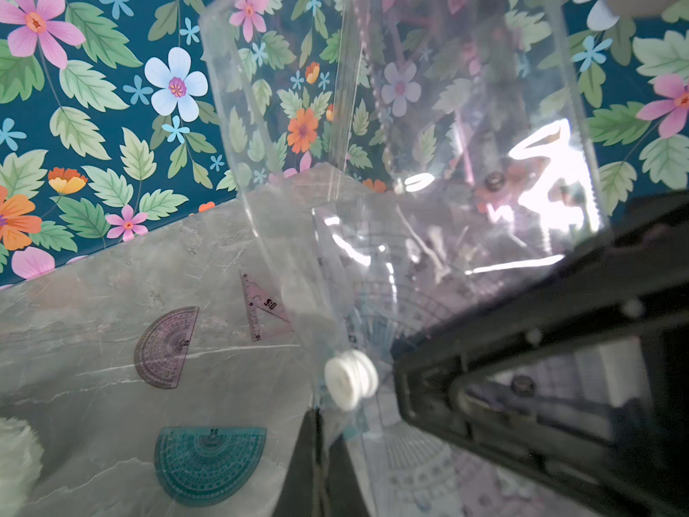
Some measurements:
How far away from the viewer does point column 118, row 437 sit? Use a full sentence. -> From the viewpoint of this photo, point column 118, row 437 is 25.3 cm away.
Are the camera and point column 69, row 389 separated by more than 49 cm? -> No
Let me know the depth of point column 26, row 317. Use a full sentence. -> The camera's distance to point column 26, row 317 comes out to 31.8 cm.
distance camera point column 421, row 124
Use a full sentence. -> As far as I can tell, point column 421, row 124 is 8.9 cm from the camera.
depth of point column 95, row 77
Use a full sentence. -> The scene depth at point column 95, row 77 is 33.4 cm.
